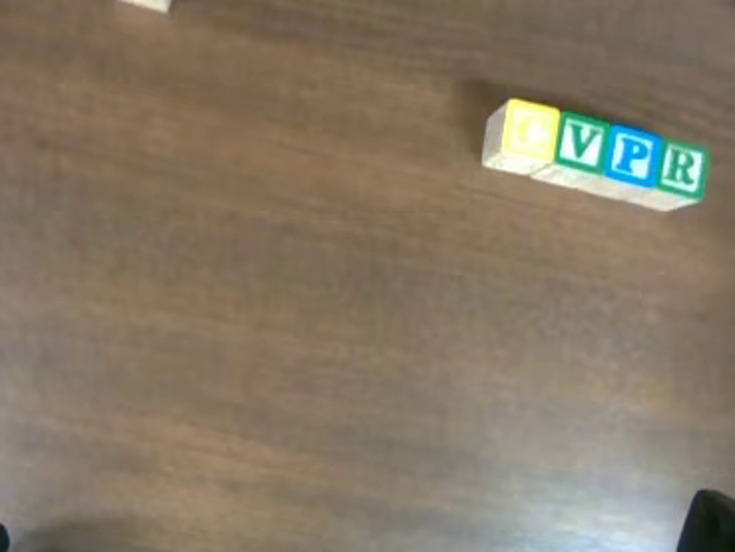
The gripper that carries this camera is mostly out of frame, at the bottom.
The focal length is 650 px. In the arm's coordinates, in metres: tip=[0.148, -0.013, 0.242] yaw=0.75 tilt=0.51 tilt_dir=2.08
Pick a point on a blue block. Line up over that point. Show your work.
Blue block: pixel (634, 144)
Going straight down, the gripper lands at: (257, 397)
Error right in the picture ≈ 0.202 m
Error up in the picture ≈ 0.141 m
Picture right, in the arm's axes = (cos(yaw), sin(yaw)) = (cos(0.75), sin(0.75)) = (0.732, 0.682)
Picture up, in the arm's axes = (-sin(yaw), cos(yaw)) = (-0.682, 0.732)
Move = error right × picture right + error up × picture up = 0.202 × (0.732, 0.682) + 0.141 × (-0.682, 0.732) = (0.052, 0.241) m
Goal = tip + move = (0.148, -0.013) + (0.052, 0.241) = (0.200, 0.228) m
Distance to move = √(0.052² + 0.241²) = 0.247 m
Lined up to begin with (within 0.02 m)? 0.247 ≥ 0.02, so no
